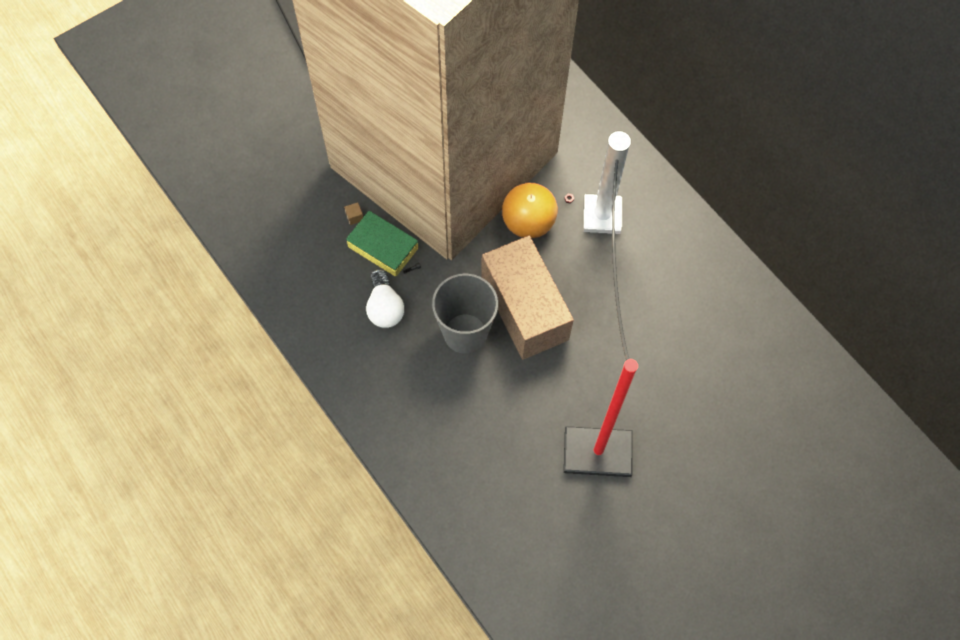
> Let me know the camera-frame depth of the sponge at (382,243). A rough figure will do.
1.7 metres
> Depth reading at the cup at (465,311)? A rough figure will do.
1.6 metres
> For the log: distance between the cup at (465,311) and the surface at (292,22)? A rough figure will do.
0.6 metres
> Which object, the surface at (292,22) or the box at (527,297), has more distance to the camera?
the surface at (292,22)
